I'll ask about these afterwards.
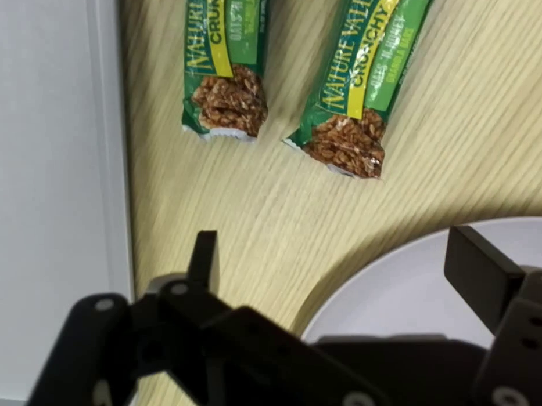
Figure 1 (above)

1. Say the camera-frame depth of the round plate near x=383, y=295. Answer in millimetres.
274
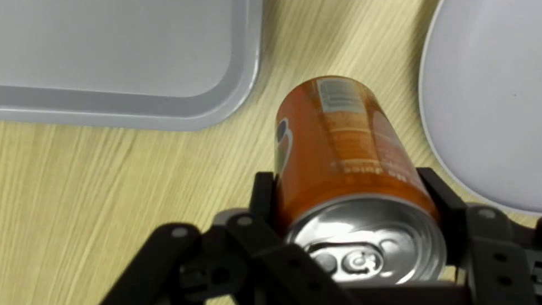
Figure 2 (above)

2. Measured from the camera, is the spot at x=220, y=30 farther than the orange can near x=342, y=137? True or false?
true
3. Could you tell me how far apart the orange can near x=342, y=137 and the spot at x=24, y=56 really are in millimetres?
241
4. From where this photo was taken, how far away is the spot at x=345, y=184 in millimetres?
127
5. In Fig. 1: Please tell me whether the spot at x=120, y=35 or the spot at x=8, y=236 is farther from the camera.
spot at x=8, y=236
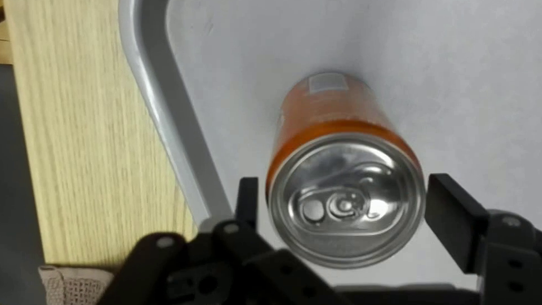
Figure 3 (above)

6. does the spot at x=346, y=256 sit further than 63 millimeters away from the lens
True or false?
true
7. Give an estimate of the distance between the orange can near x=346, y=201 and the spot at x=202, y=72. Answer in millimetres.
125
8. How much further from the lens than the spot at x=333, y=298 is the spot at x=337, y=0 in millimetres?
132
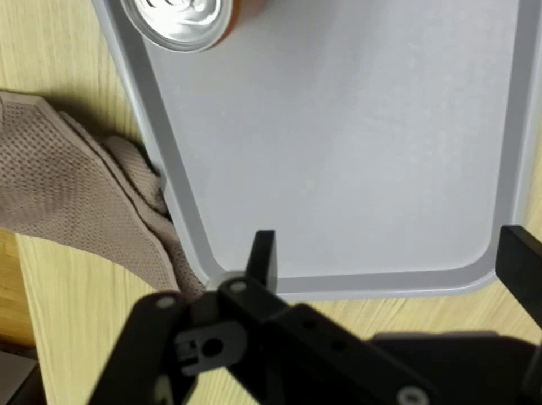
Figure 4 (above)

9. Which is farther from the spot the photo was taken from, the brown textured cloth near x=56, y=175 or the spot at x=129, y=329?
brown textured cloth near x=56, y=175
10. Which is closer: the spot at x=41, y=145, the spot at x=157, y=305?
spot at x=157, y=305
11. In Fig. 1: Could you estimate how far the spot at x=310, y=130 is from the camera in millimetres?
217
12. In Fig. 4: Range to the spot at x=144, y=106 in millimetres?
330
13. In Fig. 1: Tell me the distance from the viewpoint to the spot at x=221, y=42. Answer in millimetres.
193
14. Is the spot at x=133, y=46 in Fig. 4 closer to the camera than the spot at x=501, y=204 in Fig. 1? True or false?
false
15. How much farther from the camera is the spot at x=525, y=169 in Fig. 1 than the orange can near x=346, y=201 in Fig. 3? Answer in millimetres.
100
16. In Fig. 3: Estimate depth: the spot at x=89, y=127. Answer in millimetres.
251
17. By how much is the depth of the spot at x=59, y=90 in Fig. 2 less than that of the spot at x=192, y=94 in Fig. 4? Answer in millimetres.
43
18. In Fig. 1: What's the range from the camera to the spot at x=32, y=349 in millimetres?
298
